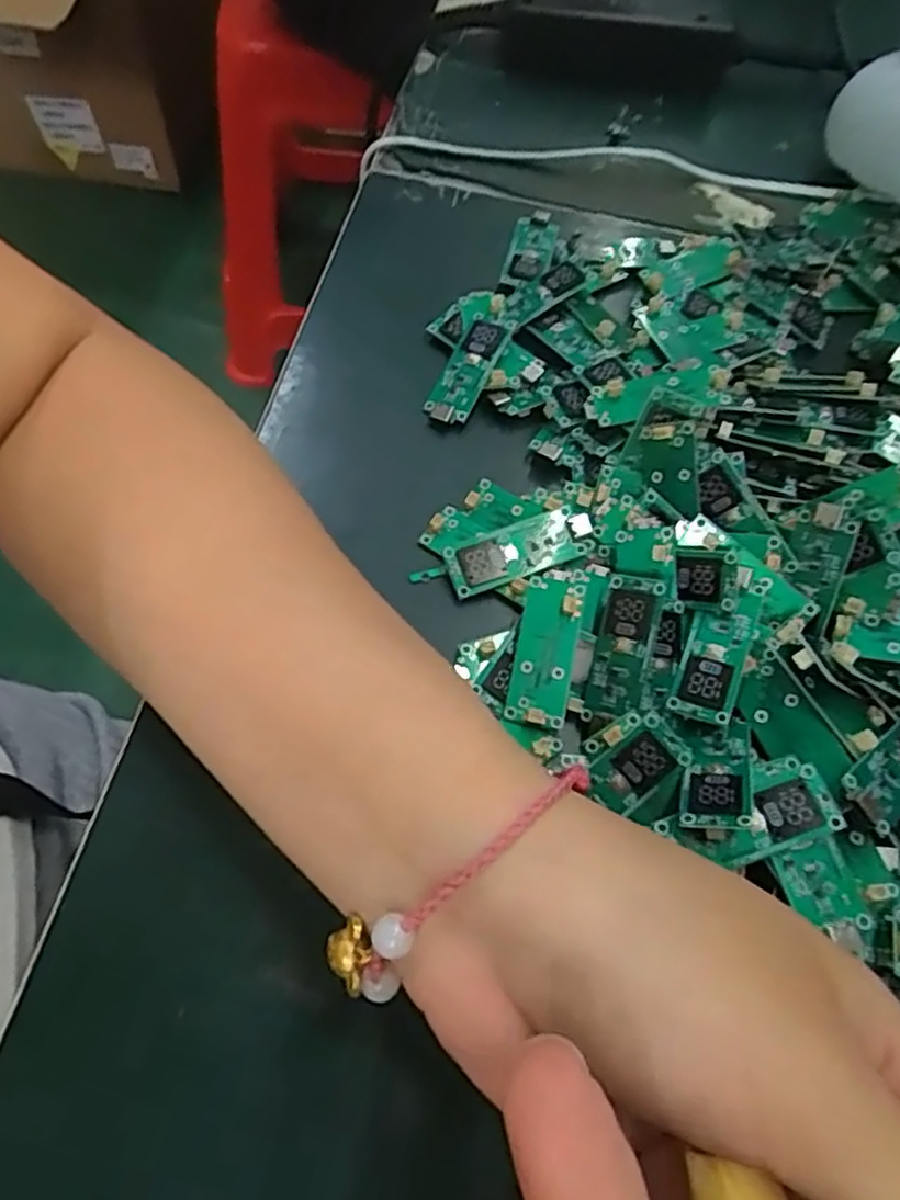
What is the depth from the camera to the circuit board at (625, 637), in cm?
24.0
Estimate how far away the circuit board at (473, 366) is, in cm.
30.2
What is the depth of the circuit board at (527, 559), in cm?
26.5
